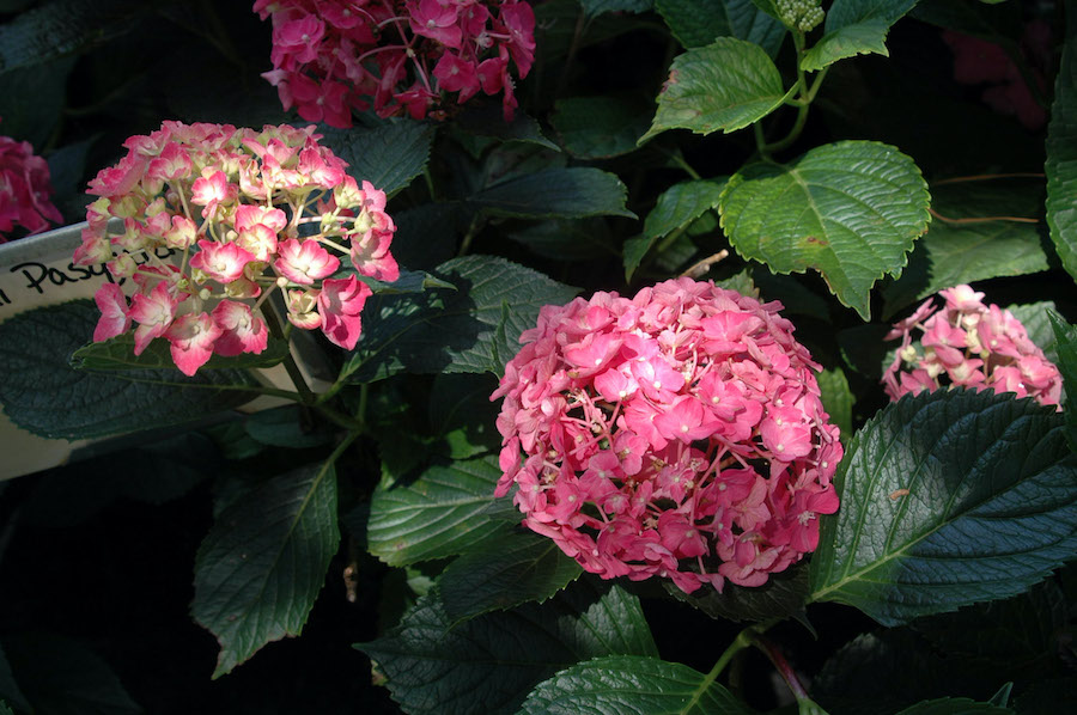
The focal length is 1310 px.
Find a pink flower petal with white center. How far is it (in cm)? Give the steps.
Pixel: (342, 310)
Edge pixels: (341, 347), (345, 279)
Size in the image = sqrt((345 - 341)**2 + (347 - 279)**2) = 68 px
Actual size ~ 2.6 cm
Depth = focal length * actual size / size in the image = 1310 * 2.6 / 68 = 50.1 cm
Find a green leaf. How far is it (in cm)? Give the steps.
Pixel: (454, 321)
Edge pixels: (341, 371), (569, 287)
Size in the image = sqrt((569 - 341)**2 + (371 - 287)**2) = 243 px
Actual size ~ 11.0 cm
Depth = focal length * actual size / size in the image = 1310 * 11.0 / 243 = 59.3 cm
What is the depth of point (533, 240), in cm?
73.5
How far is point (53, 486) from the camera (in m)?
0.78
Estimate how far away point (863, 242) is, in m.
0.57
